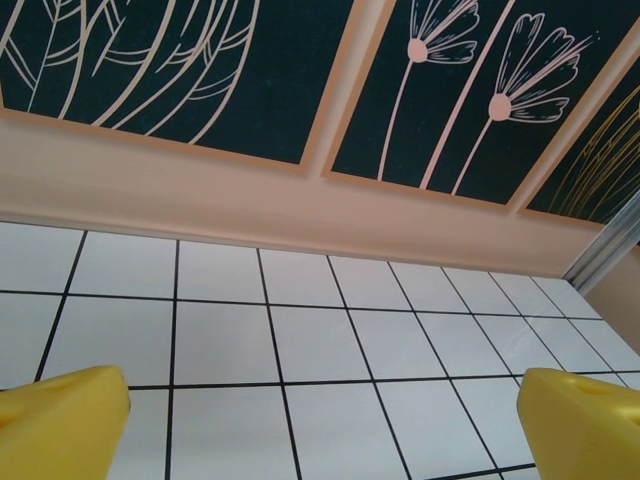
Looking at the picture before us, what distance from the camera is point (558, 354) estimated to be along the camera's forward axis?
1.814ft

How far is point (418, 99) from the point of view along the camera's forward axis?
477mm

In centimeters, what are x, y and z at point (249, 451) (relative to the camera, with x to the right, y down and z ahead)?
(-5.5, 16.9, 31.7)

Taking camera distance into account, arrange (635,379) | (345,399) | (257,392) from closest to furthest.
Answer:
(257,392) < (345,399) < (635,379)

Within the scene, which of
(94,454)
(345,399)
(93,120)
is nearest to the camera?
(94,454)

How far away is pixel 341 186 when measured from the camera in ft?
1.746

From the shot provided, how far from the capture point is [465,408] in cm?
42.3

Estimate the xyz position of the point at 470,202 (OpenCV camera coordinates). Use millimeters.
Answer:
(234, -61, 606)

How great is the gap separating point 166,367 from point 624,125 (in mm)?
692

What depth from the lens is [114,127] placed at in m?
0.419

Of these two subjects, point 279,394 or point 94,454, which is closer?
point 94,454

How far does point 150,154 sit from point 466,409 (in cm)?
44.8

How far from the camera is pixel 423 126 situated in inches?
19.76

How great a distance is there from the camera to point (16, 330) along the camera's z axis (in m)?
0.332

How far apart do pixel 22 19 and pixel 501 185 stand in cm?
60.5

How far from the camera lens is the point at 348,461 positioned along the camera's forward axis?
1.103 ft

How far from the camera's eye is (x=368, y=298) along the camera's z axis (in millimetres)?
514

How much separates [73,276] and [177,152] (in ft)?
0.562

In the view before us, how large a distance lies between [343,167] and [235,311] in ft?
0.748

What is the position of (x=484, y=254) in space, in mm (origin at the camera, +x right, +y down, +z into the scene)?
(291, 21, 689)

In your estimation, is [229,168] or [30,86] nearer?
[30,86]

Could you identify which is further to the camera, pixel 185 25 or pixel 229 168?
pixel 229 168

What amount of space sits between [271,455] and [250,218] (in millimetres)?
298
